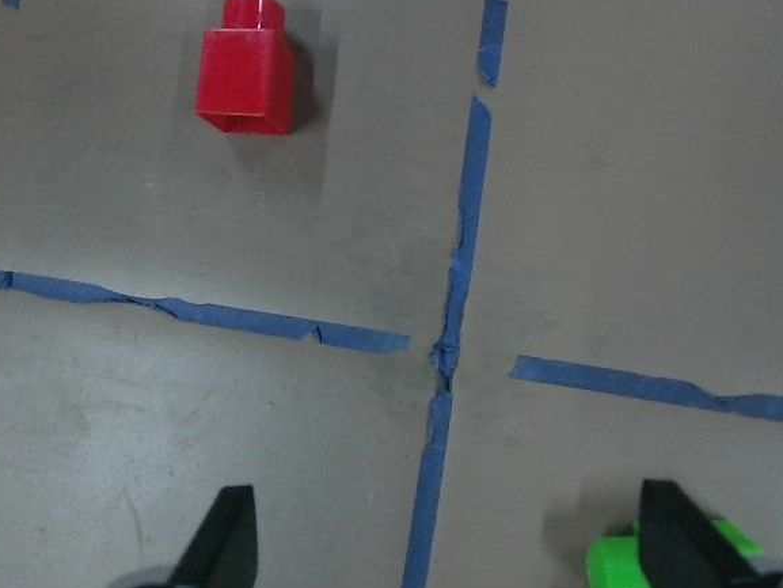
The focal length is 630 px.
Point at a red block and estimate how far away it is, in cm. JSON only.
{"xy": [249, 63], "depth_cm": 26.0}
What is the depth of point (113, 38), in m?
0.306
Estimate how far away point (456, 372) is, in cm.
27.2
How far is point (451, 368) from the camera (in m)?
0.272
